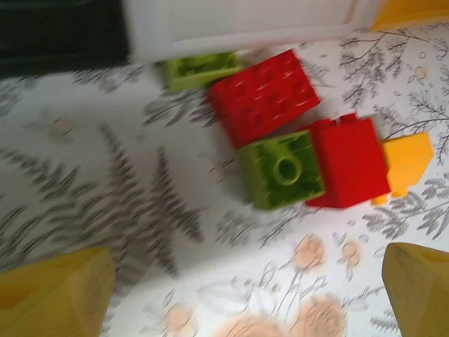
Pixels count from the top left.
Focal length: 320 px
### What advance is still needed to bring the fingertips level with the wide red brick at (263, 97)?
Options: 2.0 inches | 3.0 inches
3.0 inches

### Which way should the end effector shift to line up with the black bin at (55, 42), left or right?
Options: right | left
left

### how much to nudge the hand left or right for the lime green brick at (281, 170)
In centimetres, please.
right 1.7 centimetres

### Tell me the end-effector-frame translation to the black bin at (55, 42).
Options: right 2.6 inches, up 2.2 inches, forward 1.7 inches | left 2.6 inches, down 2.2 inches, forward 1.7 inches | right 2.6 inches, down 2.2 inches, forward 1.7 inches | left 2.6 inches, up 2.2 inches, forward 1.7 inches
left 2.6 inches, up 2.2 inches, forward 1.7 inches

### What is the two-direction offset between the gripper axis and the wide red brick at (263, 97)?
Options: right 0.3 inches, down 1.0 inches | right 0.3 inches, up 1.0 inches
right 0.3 inches, up 1.0 inches

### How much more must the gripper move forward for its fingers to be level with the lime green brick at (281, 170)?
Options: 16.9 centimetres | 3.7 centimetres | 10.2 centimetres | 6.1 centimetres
6.1 centimetres

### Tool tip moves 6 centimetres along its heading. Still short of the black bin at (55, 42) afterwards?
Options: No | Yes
No

